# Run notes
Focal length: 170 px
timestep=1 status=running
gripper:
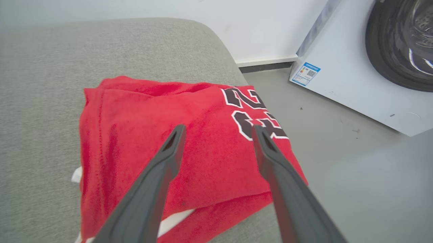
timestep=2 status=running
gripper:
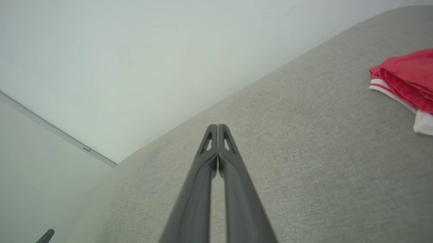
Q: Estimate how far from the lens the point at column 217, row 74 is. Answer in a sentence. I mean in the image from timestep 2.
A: The estimated depth of the point at column 217, row 74 from the camera is 25.1 inches.
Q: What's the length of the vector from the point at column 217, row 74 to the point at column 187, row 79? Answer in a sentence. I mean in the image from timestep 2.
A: The Euclidean distance from the point at column 217, row 74 to the point at column 187, row 79 measures 4.9 inches.
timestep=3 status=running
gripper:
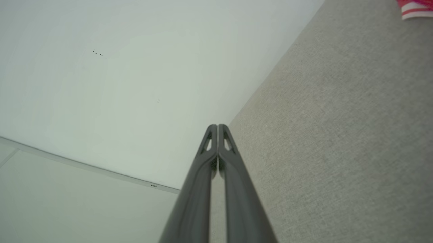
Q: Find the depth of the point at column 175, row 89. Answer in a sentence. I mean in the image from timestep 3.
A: The depth of the point at column 175, row 89 is 26.4 inches.
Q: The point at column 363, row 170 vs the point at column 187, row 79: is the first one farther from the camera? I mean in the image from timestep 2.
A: No
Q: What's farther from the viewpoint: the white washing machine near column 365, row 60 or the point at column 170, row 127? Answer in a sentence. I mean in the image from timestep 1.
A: Between the white washing machine near column 365, row 60 and the point at column 170, row 127, the greater distance from the camera belongs to the white washing machine near column 365, row 60.
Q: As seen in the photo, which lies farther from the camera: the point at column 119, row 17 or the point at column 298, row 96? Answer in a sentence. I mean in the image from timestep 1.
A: Of the point at column 119, row 17 and the point at column 298, row 96, the more distant from the viewpoint is the point at column 298, row 96.
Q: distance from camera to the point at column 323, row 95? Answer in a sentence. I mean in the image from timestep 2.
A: The distance from the camera to the point at column 323, row 95 is 10.2 inches.
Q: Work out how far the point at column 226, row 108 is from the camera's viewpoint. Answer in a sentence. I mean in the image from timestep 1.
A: The estimated depth of the point at column 226, row 108 from the camera is 7.8 inches.
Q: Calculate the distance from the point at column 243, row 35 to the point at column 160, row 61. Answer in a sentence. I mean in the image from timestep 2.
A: From the point at column 243, row 35 to the point at column 160, row 61 it is 12.6 inches.
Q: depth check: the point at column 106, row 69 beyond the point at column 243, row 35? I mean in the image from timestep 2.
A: Yes
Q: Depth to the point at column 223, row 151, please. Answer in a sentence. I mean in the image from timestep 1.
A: The point at column 223, row 151 sits 6.5 inches from the camera.
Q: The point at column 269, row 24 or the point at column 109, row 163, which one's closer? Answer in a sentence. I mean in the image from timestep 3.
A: Between the point at column 109, row 163 and the point at column 269, row 24, the one closer to the camera is the point at column 269, row 24.
